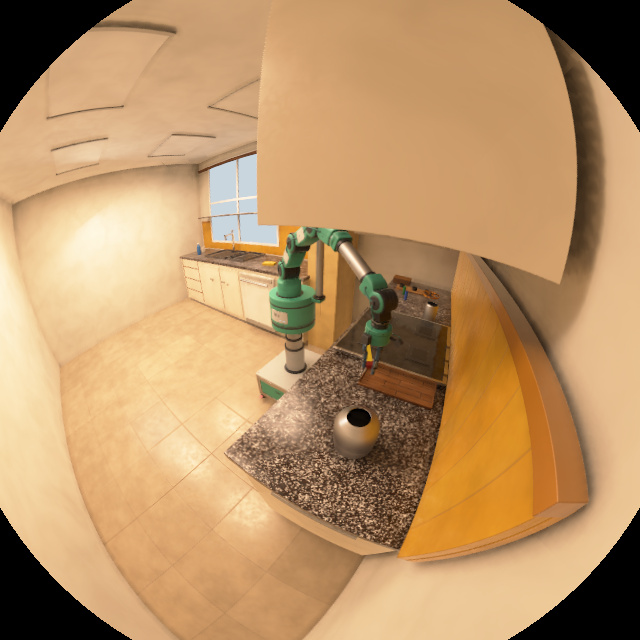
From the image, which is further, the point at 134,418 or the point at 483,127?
the point at 134,418

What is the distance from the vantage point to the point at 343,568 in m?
0.725

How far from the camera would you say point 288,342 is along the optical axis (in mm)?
1749

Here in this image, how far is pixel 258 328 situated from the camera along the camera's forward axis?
3092mm

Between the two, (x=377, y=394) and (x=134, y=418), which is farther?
(x=134, y=418)

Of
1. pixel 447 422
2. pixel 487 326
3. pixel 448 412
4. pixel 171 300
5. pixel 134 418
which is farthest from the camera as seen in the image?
pixel 171 300

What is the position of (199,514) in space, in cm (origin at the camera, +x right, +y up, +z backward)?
(-82.2, -132.6, -95.1)

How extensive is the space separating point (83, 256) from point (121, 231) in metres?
0.780

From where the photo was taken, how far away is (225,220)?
3372 mm

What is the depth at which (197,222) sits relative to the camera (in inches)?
145.58

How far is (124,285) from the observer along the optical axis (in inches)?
108.46

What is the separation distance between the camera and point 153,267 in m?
3.182

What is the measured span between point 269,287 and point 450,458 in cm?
242.8

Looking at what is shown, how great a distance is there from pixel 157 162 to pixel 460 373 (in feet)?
14.933

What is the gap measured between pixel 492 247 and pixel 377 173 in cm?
19.7

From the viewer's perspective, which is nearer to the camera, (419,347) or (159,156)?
(419,347)

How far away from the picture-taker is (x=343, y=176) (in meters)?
0.302

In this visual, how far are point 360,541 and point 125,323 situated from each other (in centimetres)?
439.0

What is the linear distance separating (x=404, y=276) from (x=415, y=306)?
62.5 centimetres

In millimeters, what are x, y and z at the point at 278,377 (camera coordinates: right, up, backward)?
(-349, -484, -1819)

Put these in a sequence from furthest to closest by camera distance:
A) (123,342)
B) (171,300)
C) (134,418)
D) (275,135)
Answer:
(171,300), (123,342), (134,418), (275,135)

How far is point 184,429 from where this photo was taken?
156.5cm

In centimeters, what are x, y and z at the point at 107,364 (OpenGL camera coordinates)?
(-300.1, -62.8, -209.7)
